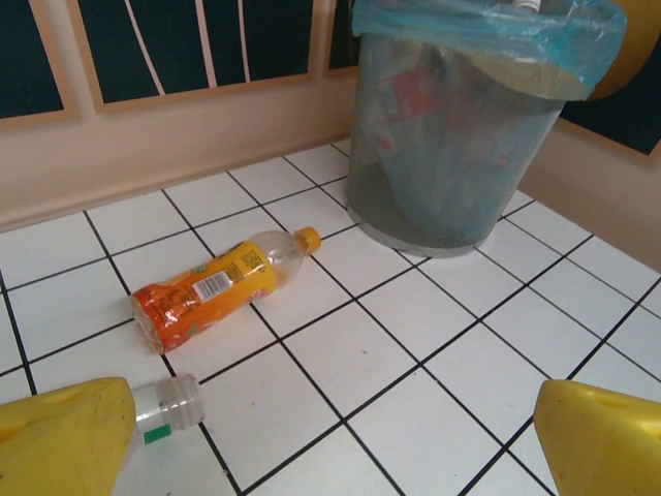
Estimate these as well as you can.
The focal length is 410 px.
Tell me: the spot at pixel (x=233, y=443) or the spot at pixel (x=160, y=94), which is nearer the camera? Tell me briefly. The spot at pixel (x=233, y=443) sits closer.
what depth is the spot at pixel (x=183, y=91) at
No need to be exact. Tell me briefly. About 55 cm from the camera.
Where along the depth axis is the spot at pixel (x=32, y=362), counting from the camera? No need to be exact. Tell me briefly. It's roughly 36 cm from the lens.
Between the spot at pixel (x=315, y=209) and the spot at pixel (x=472, y=408), what's closest to the camera? Tell me briefly. It looks like the spot at pixel (x=472, y=408) is nearer.
Give me the range from the camera to the spot at pixel (x=604, y=198). No need to be exact. Tell me briefly. It's about 64 cm away.
